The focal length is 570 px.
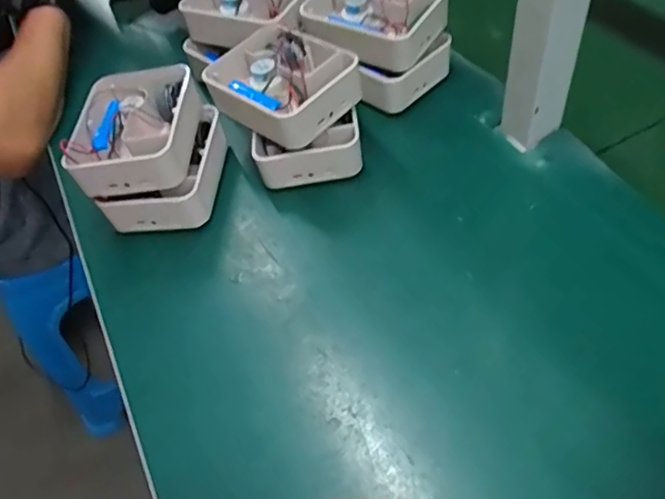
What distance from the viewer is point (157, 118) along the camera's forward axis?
1.747ft

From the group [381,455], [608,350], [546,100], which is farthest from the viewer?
[546,100]

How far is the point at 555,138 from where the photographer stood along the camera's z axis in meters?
0.519

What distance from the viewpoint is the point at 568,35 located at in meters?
0.450

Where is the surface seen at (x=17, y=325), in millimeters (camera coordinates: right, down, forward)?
(-523, 126, 952)

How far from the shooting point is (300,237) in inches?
20.68

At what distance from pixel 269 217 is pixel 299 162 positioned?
59 millimetres

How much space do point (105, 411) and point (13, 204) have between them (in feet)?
1.727

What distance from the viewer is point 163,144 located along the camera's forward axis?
48.2cm

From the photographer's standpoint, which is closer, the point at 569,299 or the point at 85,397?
the point at 569,299

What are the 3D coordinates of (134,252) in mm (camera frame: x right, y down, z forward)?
(-185, 3, 536)

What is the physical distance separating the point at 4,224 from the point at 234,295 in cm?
48.5

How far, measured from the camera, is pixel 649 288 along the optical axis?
0.462 metres

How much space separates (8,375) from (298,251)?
4.219 feet

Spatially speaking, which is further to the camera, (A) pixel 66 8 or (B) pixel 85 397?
(B) pixel 85 397

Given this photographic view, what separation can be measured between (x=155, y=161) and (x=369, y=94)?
0.214 meters

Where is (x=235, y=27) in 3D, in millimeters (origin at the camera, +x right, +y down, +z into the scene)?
(-109, -250, 647)

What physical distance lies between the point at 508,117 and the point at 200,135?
28.7 cm

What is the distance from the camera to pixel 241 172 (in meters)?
0.580

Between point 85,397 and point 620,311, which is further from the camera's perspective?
point 85,397

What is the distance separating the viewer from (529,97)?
490mm

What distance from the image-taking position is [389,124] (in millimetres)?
580

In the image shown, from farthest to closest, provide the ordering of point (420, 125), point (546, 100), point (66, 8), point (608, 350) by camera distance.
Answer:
point (66, 8) > point (420, 125) > point (546, 100) > point (608, 350)
